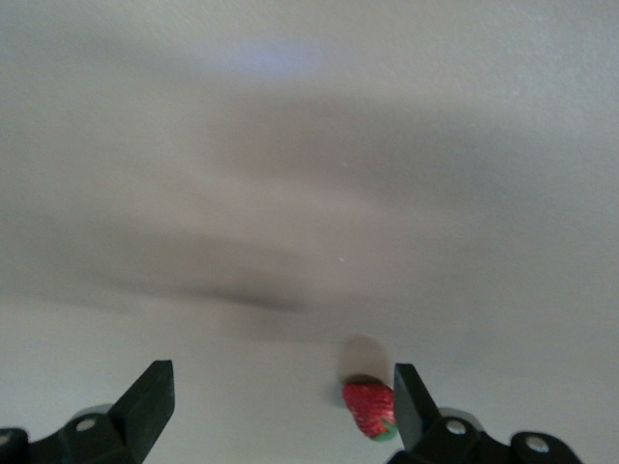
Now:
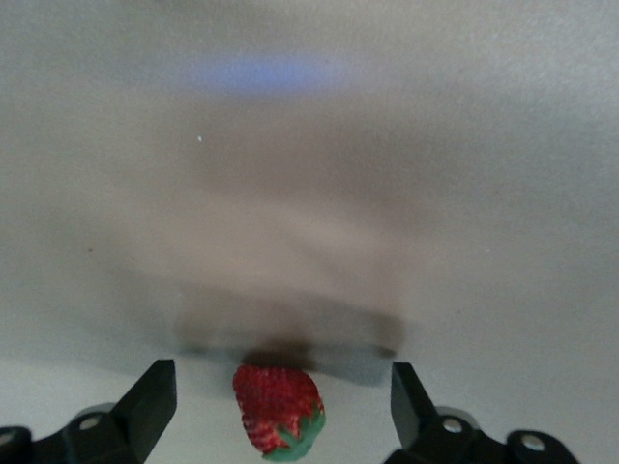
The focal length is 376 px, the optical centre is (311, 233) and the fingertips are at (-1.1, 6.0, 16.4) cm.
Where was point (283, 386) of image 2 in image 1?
[381, 395]
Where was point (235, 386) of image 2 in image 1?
[345, 397]
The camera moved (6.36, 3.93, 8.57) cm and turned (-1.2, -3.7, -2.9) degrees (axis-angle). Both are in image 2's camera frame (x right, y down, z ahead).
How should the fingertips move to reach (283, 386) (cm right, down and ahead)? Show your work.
In image 1: (381, 395)
Lens distortion: small
Corrected for the turn = (381, 395) rotated by (1.2, 3.7, 2.9) degrees = (398, 392)
Disparity in x = 398 - 283 = 115 px
Pixels from centre = 398 - 311 = 87 px
Depth = (focal length · move right - pixels from centre · move ahead) / disparity = (376 · 6.36 - 87 · 8.57) / 115 = (2391.36 - 745.59) / 115 = 1645.77 / 115 = 14.3 cm
Right of the camera = (x - centre x) · depth / focal length = (283 - 311) · 14.3 / 376 = -1.1 cm
Down from the camera = (y - centre y) · depth / focal length = (386 - 233) · 14.3 / 376 = 5.8 cm
From the fingertips = (right, down, depth) - fingertips = (-1.1, 5.8, 14.3) - (-1.1, 6.0, 16.4) = (0.0, -0.2, -2.1) cm
Between the fingers? yes
